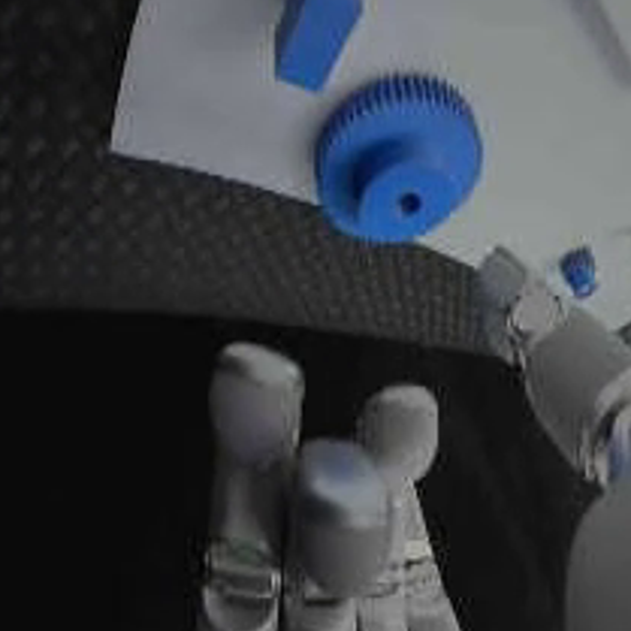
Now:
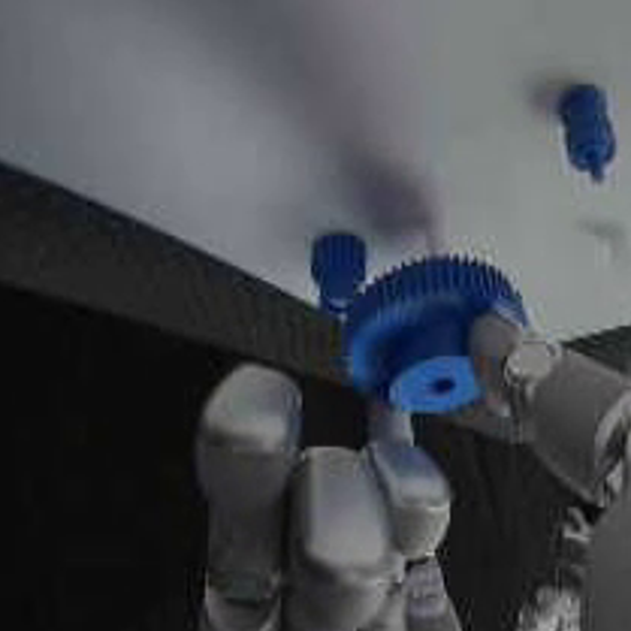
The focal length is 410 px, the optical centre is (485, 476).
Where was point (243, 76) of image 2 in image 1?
[559, 172]
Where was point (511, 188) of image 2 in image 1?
out of view
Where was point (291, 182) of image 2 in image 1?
[562, 223]
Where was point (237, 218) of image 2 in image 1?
[521, 251]
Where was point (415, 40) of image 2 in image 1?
out of view
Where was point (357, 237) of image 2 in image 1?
[588, 248]
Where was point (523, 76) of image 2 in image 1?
out of view
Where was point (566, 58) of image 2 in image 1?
out of view
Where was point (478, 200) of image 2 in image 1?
out of view
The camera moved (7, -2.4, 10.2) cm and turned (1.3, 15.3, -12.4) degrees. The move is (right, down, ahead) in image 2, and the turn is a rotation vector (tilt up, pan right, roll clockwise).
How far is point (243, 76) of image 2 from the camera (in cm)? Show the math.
Same point in image 1: (559, 172)
Lens distortion: too large to triangulate
Estimated depth ≈ 7.1 cm
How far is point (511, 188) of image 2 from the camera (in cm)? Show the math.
Same point in image 1: out of view, so can't triangulate
Estimated depth ≈ 12.9 cm
